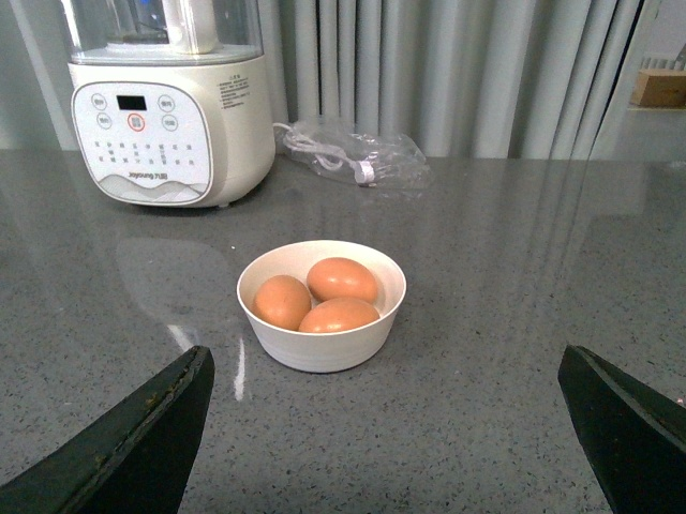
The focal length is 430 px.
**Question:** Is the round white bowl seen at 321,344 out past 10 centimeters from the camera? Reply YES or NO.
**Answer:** YES

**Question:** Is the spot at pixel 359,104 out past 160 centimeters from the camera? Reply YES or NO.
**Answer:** NO

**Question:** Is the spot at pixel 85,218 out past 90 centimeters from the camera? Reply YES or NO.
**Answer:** NO

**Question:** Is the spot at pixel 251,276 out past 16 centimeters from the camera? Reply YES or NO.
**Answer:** YES

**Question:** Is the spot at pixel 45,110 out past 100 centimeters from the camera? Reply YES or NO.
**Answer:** NO

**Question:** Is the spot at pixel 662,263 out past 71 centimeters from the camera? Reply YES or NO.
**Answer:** NO

